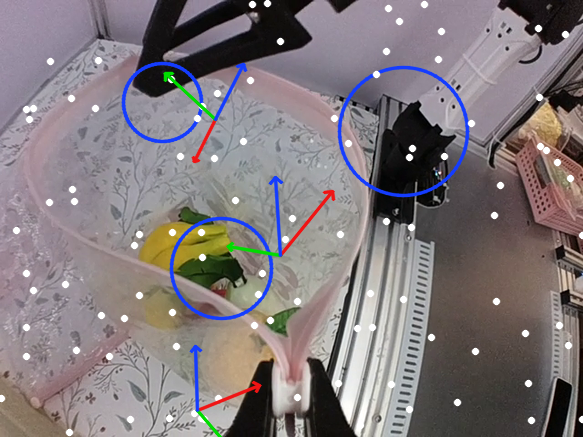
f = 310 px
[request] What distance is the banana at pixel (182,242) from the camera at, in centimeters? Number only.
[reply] 23.8
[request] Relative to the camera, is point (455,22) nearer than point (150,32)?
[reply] No
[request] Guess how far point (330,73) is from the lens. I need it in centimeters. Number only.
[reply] 61.5
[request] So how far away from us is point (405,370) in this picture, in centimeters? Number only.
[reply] 37.1
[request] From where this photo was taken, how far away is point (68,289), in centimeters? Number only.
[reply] 33.9
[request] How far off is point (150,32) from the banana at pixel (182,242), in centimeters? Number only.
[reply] 16.6
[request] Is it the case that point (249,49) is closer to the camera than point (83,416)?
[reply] Yes
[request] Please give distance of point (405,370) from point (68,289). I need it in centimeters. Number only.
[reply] 47.3
